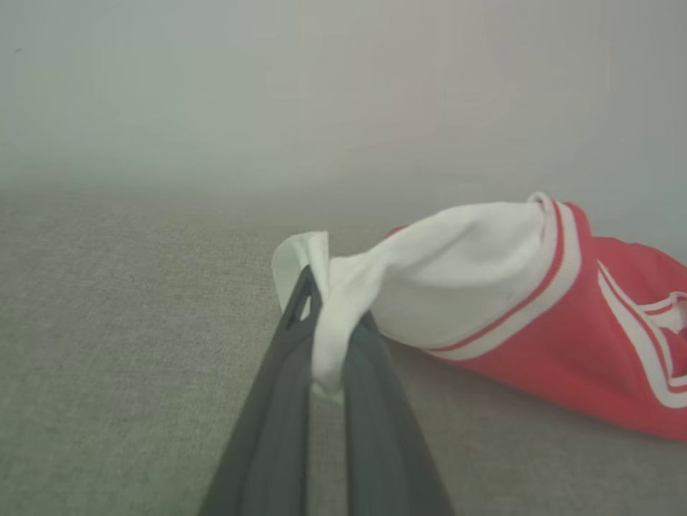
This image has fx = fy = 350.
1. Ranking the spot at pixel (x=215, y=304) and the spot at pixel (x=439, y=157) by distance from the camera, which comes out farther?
The spot at pixel (x=439, y=157)
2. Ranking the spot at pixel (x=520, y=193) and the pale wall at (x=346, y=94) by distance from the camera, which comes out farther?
The spot at pixel (x=520, y=193)
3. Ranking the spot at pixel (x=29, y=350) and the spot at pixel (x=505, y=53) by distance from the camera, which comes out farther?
The spot at pixel (x=505, y=53)
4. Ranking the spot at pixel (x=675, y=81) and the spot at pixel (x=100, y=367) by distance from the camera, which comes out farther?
The spot at pixel (x=675, y=81)
